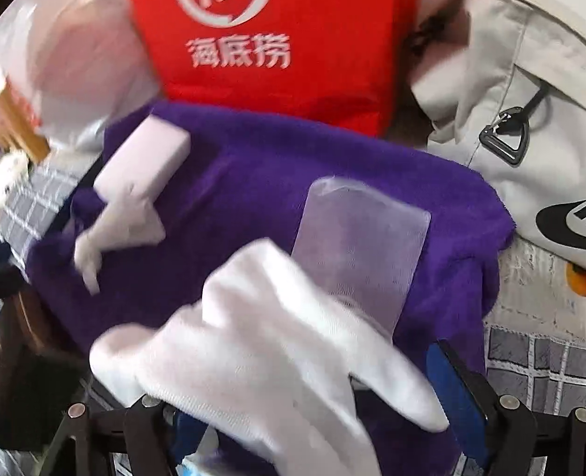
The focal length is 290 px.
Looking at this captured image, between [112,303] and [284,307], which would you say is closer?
[284,307]

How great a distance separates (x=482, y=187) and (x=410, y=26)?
136 mm

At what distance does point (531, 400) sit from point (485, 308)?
7.7 cm

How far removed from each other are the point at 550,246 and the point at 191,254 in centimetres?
27.5

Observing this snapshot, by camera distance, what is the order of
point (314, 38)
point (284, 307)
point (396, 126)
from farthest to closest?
point (396, 126) > point (314, 38) > point (284, 307)

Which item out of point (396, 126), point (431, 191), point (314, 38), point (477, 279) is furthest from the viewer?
point (396, 126)

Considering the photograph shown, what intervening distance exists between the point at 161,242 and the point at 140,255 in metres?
0.020

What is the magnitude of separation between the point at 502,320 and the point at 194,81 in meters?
0.317

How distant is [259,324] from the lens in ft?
0.339

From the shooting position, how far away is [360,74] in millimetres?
166

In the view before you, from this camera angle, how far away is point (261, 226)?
7.86 inches

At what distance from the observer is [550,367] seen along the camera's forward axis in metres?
0.123

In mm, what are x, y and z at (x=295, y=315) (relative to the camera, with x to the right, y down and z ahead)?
(1, 30, 110)

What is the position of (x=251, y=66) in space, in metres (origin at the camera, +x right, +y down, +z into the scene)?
(-0.036, -0.132, 0.192)

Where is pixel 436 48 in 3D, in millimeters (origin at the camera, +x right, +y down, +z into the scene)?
(104, -152, 167)

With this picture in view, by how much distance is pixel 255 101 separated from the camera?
0.717 ft

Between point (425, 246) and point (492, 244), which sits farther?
point (425, 246)

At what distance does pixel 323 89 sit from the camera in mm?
187

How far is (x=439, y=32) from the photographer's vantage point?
167 mm

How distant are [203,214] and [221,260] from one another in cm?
4.5

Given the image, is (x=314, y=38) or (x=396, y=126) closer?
(x=314, y=38)

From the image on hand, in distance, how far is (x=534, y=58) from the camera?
0.322 ft

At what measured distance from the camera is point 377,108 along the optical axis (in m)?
0.188
